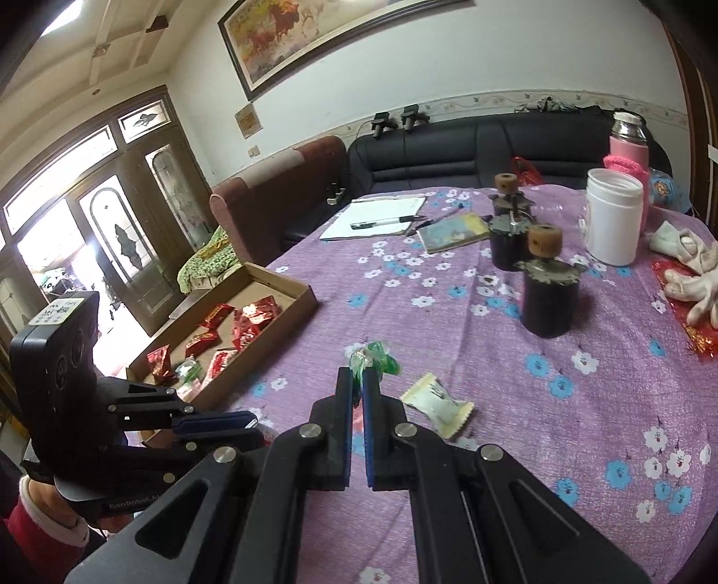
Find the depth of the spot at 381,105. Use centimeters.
Somewhere near 140 cm.
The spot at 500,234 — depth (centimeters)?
29 cm.
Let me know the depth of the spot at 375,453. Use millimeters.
Looks like 72 mm.
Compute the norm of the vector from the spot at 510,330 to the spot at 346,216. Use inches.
That's roughly 18 in.
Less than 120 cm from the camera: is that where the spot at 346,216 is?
yes
